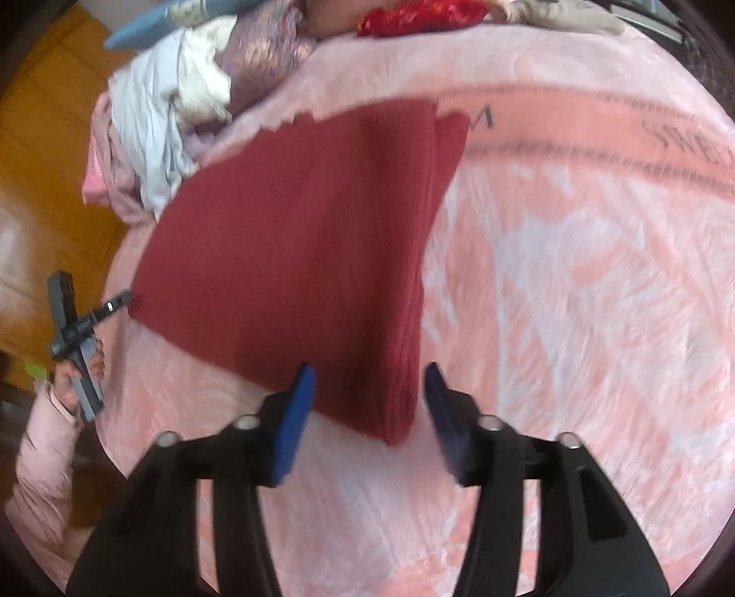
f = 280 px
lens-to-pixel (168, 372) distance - 287 mm
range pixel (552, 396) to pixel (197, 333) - 306 mm
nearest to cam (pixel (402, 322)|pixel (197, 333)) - Pixel (402, 322)
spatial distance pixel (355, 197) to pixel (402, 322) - 107 mm
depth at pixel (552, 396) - 127 mm
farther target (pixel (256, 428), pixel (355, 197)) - Pixel (355, 197)
